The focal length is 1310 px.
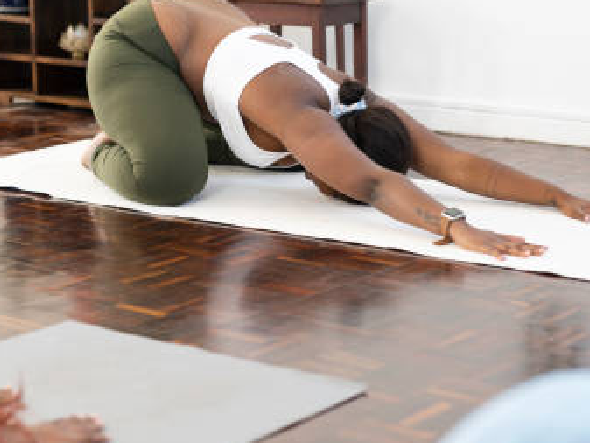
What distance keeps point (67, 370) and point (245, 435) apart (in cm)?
49

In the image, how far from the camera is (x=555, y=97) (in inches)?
218

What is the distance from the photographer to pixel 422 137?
165 inches

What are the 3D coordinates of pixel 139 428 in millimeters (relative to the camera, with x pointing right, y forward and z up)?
(-274, 2305, -362)

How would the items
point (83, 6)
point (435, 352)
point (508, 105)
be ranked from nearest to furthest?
point (435, 352) → point (508, 105) → point (83, 6)

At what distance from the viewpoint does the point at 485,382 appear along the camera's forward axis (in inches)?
103

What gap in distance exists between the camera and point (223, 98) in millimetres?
4233

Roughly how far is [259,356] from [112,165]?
1688 millimetres

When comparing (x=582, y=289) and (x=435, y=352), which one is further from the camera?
(x=582, y=289)

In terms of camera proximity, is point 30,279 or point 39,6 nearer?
point 30,279

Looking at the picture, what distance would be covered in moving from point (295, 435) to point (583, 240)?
1.68 metres

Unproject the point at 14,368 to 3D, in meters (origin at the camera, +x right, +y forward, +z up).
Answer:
(-0.56, 2.62, -0.29)

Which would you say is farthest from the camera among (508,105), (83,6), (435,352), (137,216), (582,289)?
(83,6)

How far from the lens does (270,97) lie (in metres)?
4.09

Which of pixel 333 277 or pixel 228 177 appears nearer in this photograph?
pixel 333 277

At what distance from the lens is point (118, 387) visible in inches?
98.9

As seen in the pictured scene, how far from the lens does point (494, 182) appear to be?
13.6 ft

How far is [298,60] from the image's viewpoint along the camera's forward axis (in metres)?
4.32

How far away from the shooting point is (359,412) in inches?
96.3

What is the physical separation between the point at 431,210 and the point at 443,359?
100 centimetres

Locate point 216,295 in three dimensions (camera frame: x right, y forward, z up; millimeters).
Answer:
(-194, 3236, -181)

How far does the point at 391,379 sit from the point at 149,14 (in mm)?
2211

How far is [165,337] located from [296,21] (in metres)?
2.85
